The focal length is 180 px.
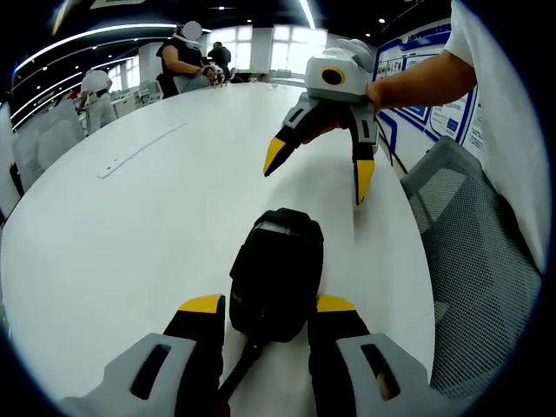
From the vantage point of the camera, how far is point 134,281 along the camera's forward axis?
5.45 inches

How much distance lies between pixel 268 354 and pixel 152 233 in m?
0.181

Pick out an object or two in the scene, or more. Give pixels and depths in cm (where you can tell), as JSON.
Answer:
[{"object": "table", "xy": [187, 191], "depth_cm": 24.4}, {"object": "tape measure", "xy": [275, 271], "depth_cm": 8.1}, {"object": "grey mesh chair", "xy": [469, 260]}]

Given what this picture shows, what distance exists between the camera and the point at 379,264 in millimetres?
185

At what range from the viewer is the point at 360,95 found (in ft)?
0.539

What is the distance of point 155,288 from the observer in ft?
0.456

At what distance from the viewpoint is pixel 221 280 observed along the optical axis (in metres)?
0.160

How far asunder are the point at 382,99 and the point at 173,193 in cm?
35.9

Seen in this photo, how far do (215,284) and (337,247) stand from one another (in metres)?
0.137

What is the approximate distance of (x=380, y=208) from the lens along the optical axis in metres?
0.256

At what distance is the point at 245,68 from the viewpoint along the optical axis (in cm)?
431.9

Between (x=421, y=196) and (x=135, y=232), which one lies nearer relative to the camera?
(x=135, y=232)

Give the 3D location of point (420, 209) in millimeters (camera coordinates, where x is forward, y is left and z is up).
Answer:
(284, -294, 3)

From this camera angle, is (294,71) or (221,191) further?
(294,71)

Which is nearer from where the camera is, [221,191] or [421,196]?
[221,191]

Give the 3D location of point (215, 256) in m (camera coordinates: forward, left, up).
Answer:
(0.177, 0.060, -0.046)

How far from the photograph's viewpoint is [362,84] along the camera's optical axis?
15.2 cm

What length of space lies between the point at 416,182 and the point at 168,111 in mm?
894
